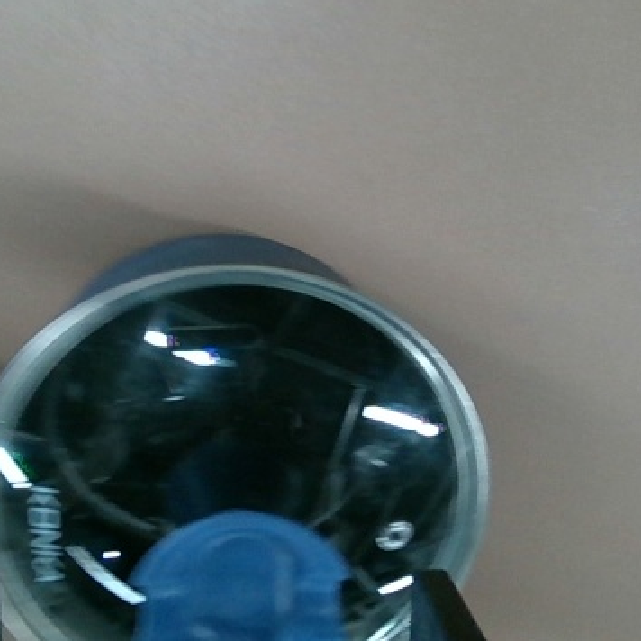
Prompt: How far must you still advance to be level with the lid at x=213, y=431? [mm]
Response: 68mm

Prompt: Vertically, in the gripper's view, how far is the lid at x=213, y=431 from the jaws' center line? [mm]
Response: Up by 19mm

